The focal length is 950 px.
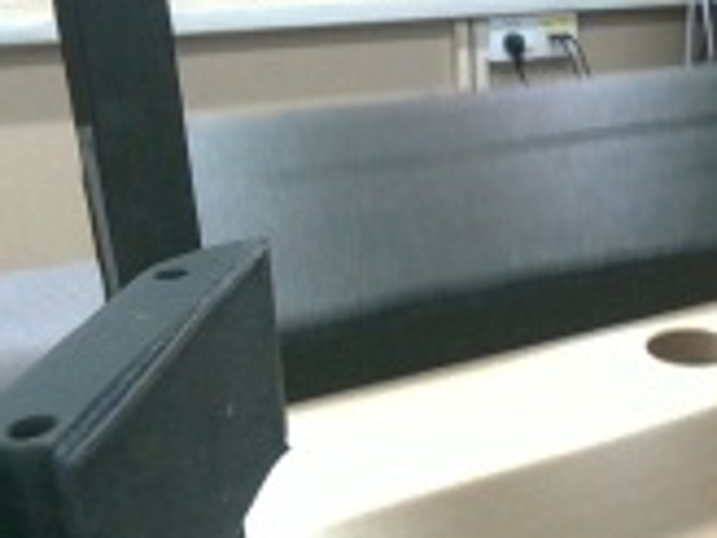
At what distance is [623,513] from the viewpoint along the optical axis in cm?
31.8

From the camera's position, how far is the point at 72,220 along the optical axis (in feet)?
4.993

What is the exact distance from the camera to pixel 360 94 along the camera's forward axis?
57.81 inches

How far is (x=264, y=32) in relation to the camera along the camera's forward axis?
1.419 m

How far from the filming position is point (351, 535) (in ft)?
1.081
